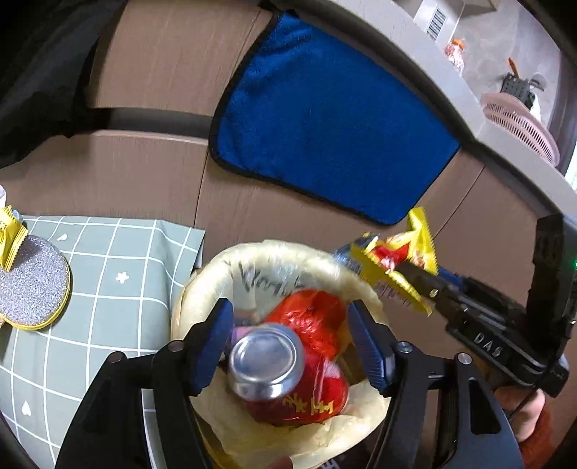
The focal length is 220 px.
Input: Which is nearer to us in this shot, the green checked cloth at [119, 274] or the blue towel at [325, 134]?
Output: green checked cloth
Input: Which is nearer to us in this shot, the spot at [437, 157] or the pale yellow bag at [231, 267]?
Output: pale yellow bag at [231, 267]
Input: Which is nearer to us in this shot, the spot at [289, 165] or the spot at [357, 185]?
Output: spot at [289, 165]
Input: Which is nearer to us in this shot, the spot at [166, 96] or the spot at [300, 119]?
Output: spot at [166, 96]
